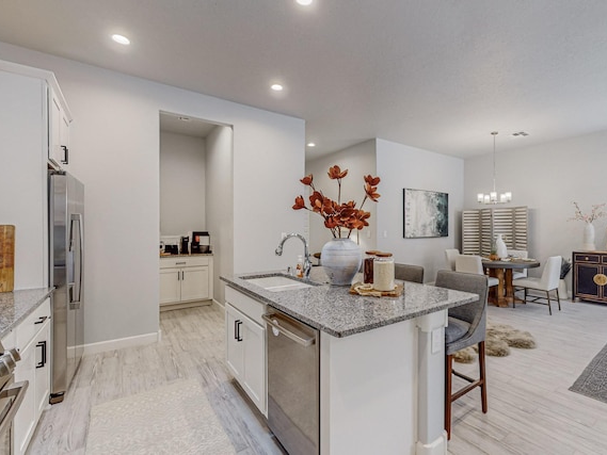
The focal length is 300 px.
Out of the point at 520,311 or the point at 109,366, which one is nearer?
the point at 109,366

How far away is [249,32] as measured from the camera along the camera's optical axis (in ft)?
8.23

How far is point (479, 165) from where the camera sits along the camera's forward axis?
6758 mm

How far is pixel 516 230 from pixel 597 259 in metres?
1.28

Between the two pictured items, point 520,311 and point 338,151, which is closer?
point 520,311

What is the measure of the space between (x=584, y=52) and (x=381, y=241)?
3522 millimetres

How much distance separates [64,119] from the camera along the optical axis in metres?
2.65

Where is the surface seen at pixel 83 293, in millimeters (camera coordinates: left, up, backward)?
(2130, -641, -2917)

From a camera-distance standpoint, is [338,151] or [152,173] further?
[338,151]

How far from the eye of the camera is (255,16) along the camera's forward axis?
232 cm

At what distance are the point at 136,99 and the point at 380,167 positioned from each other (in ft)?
13.1

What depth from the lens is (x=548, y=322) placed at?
407 centimetres

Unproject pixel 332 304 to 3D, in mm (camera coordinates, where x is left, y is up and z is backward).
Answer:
(-152, -408, -1606)

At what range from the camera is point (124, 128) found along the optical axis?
3190 mm

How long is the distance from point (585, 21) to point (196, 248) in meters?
5.13

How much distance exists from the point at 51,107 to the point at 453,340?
317cm

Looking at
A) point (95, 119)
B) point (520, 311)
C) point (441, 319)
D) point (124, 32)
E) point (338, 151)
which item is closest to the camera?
point (441, 319)

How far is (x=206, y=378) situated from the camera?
101 inches

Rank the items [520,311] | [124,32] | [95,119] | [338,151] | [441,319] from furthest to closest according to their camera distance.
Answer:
[338,151], [520,311], [95,119], [124,32], [441,319]

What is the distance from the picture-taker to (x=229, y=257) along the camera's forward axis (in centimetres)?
405

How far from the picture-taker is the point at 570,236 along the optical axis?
5.49 metres

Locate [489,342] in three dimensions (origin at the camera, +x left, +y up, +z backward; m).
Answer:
(-2.00, -1.25, -3.28)

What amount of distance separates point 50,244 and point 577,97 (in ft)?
18.6
